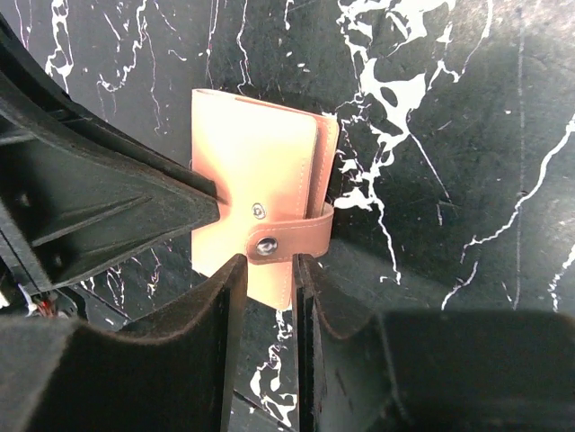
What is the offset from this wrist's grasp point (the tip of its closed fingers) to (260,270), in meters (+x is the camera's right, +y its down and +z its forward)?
(-0.006, 0.010, 0.040)

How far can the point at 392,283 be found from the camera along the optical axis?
17.7 centimetres

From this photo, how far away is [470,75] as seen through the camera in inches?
5.13

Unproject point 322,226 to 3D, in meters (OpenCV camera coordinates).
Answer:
(0.016, 0.003, 0.168)

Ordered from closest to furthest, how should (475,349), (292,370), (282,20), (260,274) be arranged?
(475,349), (282,20), (260,274), (292,370)

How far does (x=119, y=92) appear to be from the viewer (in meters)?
0.223

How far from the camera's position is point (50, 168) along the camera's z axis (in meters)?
0.136

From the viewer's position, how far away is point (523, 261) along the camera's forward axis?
0.144 m

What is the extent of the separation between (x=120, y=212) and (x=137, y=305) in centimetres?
17.8

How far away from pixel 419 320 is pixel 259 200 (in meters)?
0.144

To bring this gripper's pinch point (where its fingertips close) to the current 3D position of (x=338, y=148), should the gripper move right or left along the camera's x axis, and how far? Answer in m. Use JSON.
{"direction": "right", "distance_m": 0.032}

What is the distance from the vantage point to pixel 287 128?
0.154m

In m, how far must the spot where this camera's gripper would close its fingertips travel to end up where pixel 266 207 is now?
0.033

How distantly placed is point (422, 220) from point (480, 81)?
6.0 cm

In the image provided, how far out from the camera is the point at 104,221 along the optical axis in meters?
0.155

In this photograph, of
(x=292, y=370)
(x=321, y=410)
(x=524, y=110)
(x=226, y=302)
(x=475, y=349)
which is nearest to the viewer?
(x=475, y=349)

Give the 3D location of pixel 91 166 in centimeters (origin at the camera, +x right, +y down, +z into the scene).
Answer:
(-7.9, -2.1, 14.1)

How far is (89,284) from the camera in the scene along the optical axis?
33.7cm

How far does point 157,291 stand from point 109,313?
99mm

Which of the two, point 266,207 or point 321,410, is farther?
point 266,207

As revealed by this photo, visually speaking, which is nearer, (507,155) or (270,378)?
(507,155)

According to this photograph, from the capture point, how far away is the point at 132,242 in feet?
0.543

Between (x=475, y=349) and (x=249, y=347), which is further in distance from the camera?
(x=249, y=347)

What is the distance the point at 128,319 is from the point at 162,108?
212 mm

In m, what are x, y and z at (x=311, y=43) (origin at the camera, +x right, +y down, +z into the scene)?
(0.010, -0.077, 0.154)

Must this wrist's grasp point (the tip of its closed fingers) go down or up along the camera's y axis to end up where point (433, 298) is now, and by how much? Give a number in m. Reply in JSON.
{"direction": "down", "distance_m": 0.021}

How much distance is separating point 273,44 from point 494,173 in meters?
0.111
